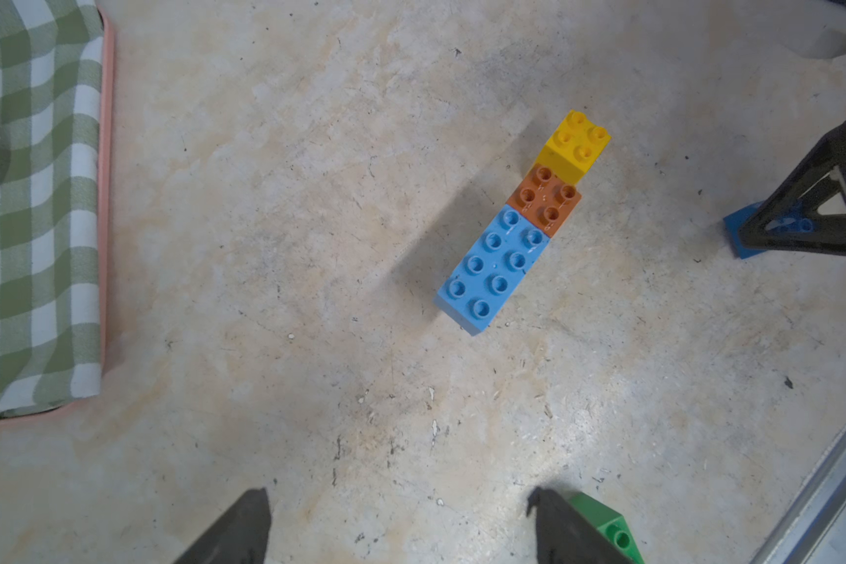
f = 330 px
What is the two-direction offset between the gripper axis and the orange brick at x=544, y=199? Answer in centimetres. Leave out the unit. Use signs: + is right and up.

[9, 6]

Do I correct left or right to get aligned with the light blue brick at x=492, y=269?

right

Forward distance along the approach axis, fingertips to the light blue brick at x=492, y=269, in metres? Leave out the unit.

0.10

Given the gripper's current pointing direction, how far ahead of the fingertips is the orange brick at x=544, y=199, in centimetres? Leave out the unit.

13

